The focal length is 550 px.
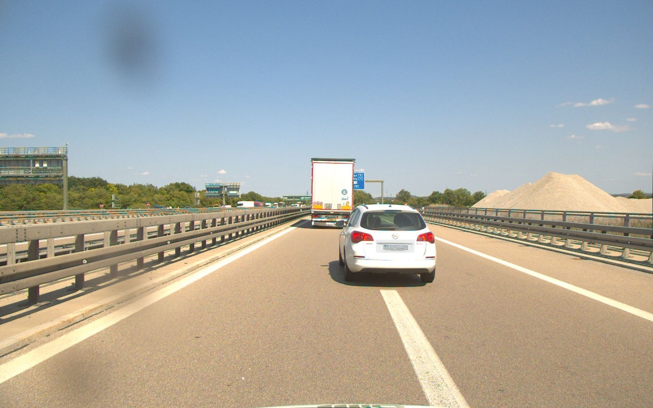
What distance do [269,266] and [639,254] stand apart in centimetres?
1053

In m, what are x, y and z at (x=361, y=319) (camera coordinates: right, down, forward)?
(0.39, 1.51, 7.34)

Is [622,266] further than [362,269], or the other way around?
[622,266]

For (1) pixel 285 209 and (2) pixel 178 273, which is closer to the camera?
(2) pixel 178 273

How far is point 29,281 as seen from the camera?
667 centimetres

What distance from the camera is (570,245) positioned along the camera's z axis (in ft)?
62.3

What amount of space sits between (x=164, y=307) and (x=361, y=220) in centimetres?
353

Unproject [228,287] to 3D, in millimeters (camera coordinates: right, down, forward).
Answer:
(-1871, 1491, 9935)

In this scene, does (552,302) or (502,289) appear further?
(502,289)

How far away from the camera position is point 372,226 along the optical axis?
9.44 meters

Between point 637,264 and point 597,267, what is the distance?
3.10 ft

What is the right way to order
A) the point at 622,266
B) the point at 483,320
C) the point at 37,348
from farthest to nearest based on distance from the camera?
the point at 622,266
the point at 483,320
the point at 37,348

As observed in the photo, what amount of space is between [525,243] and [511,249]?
2.99 m

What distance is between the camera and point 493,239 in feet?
78.8

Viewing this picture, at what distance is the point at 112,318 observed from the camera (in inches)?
284

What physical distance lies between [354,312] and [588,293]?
4.61 meters

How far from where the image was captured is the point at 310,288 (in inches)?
389

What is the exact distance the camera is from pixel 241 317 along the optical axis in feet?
24.1

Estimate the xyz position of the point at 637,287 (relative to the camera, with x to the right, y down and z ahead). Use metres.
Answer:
(5.76, 1.56, 10.35)

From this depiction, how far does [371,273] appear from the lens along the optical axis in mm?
9289

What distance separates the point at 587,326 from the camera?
22.9 feet

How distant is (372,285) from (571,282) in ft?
13.4

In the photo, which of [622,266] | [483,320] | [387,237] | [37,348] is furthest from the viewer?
[622,266]
